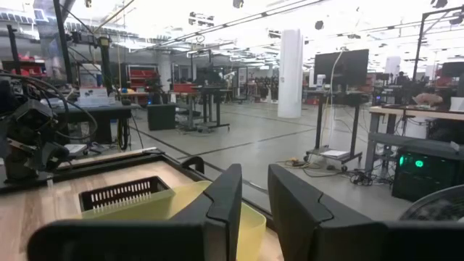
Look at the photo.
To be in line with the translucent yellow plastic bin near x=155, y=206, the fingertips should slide 15.4 centimetres left.
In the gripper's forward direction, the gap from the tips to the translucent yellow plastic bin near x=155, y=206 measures 26.1 centimetres.
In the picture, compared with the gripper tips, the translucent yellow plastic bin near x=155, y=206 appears lower.
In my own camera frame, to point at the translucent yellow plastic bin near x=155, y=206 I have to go down.
